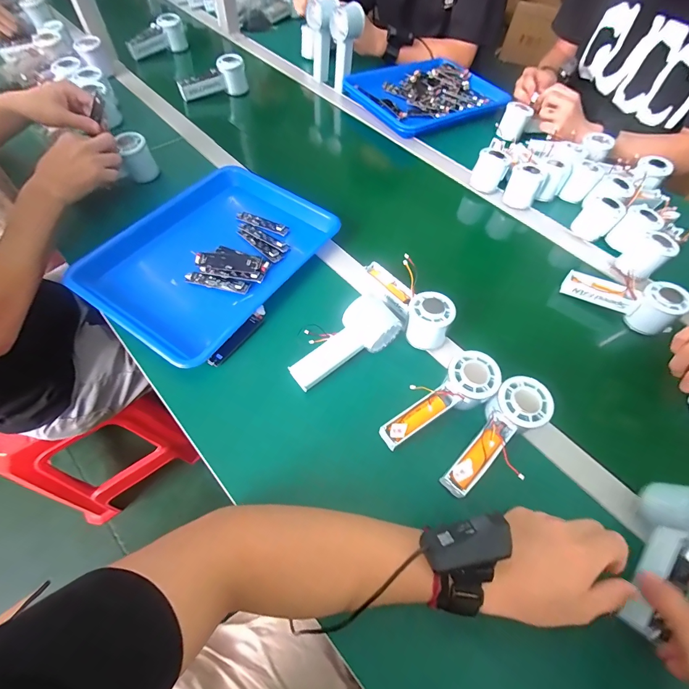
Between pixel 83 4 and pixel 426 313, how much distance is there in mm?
1074

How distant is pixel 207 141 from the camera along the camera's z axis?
3.060 ft

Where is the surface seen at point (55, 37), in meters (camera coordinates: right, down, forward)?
(-0.673, -0.714, 0.803)

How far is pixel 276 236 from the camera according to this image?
55.7cm

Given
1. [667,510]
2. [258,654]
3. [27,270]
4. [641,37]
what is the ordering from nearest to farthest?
[667,510] < [258,654] < [27,270] < [641,37]

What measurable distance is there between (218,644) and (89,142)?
0.743 metres

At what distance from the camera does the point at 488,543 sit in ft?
0.918

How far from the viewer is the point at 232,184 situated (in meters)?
0.617

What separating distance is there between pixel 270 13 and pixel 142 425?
126.4 centimetres

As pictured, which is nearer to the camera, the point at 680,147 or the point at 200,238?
the point at 200,238

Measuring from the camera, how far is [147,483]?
40.77 inches

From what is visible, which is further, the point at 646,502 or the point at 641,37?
the point at 641,37

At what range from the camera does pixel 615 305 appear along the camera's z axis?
520mm

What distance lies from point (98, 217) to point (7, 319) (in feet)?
0.730

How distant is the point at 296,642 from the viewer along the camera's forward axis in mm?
443

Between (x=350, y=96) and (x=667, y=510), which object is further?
(x=350, y=96)

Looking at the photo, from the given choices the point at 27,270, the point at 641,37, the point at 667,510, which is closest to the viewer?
the point at 667,510

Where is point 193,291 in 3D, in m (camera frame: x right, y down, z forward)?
(-0.221, -0.078, 0.506)

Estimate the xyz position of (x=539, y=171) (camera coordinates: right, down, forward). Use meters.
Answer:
(0.345, -0.306, 0.609)

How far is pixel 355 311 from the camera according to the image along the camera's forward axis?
1.444 ft

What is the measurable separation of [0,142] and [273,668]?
93.3 centimetres

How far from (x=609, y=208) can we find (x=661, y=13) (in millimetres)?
532

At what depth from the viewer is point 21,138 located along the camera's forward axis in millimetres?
637
